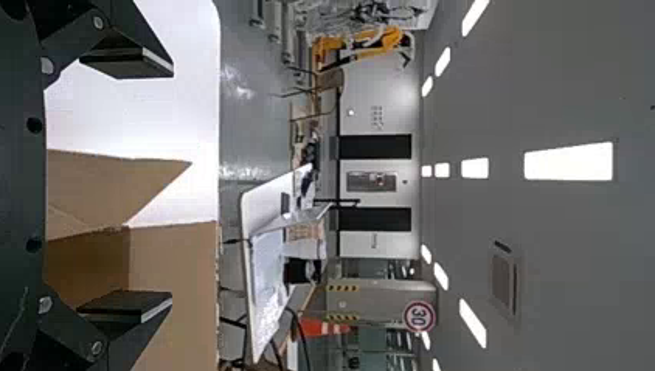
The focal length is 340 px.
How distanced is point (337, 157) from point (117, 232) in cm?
1073.6

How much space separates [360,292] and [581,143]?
6.49 meters

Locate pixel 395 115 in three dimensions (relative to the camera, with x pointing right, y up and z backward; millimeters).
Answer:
(2136, 2210, -10610)

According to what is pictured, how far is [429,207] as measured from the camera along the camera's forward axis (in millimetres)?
9409

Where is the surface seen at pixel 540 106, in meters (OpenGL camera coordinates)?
(2.077, 0.771, -3.237)

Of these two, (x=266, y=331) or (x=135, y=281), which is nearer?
(x=135, y=281)

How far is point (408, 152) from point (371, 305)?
488.6 centimetres

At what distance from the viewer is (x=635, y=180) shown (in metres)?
2.05

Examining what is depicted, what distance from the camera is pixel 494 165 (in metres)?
4.46

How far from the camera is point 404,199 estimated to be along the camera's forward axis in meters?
10.72

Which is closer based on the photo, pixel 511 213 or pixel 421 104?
pixel 511 213

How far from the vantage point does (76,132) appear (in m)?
0.34

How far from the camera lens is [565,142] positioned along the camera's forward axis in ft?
9.23

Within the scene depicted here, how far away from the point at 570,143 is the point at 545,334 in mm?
1783

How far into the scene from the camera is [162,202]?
475mm

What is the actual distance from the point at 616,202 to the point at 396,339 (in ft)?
32.68

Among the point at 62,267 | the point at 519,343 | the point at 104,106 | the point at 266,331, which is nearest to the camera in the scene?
the point at 62,267

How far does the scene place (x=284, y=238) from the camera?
153.8cm

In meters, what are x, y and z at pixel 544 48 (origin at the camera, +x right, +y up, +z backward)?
(2.076, 1.311, -3.183)

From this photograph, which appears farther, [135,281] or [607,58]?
[607,58]

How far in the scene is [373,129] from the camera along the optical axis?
10.74 metres

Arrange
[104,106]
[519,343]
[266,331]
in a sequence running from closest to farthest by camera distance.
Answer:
[104,106]
[266,331]
[519,343]

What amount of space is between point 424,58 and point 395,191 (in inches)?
167.81
